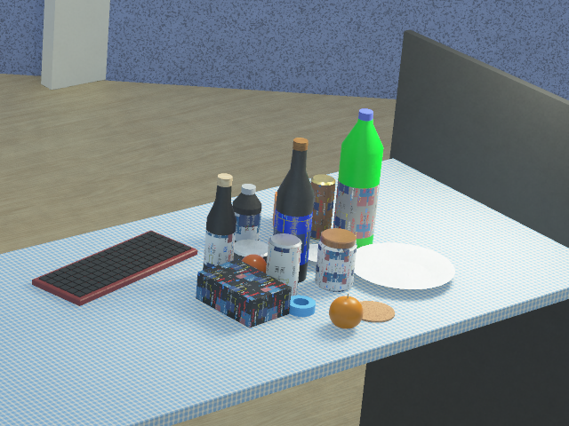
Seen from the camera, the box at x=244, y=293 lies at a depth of 14 ft.
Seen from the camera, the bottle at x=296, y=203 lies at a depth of 14 ft.
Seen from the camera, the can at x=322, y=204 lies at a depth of 15 ft.
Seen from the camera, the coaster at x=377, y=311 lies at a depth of 14 ft.
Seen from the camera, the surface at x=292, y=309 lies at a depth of 14 ft.
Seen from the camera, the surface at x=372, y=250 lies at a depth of 15 ft.
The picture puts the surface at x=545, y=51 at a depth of 25 ft.
